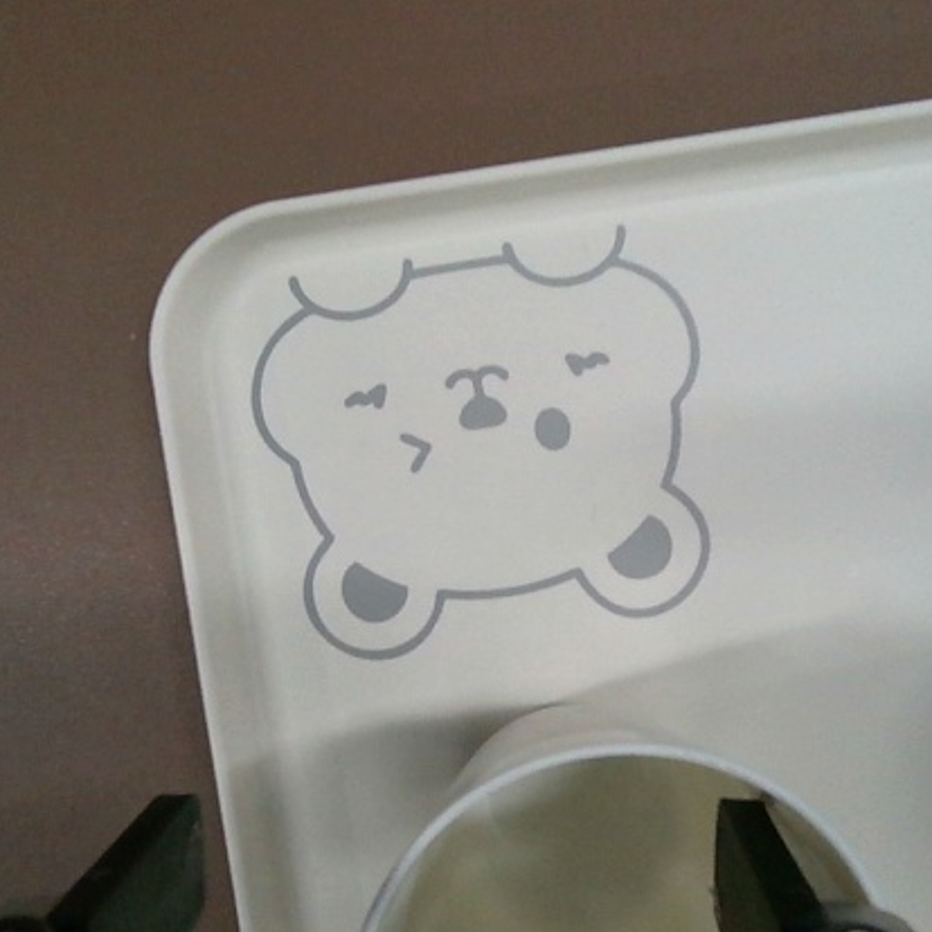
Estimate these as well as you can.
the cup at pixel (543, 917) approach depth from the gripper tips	1.3 inches
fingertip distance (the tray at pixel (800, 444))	4.6 inches
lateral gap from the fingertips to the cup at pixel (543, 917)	0.7 inches right
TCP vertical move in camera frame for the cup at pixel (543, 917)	down
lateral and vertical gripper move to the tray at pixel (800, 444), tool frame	3.0 inches right; 3.0 inches up
